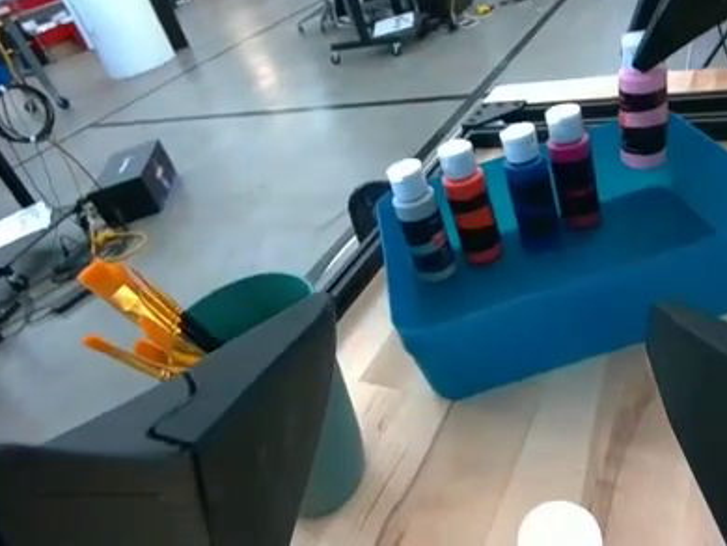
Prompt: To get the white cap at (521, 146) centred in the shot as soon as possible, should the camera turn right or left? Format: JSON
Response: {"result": "right"}

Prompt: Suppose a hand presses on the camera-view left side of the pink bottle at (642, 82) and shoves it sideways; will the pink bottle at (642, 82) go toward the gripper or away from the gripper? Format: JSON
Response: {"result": "away from the gripper"}

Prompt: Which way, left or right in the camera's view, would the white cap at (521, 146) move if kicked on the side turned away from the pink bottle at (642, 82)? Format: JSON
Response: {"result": "right"}

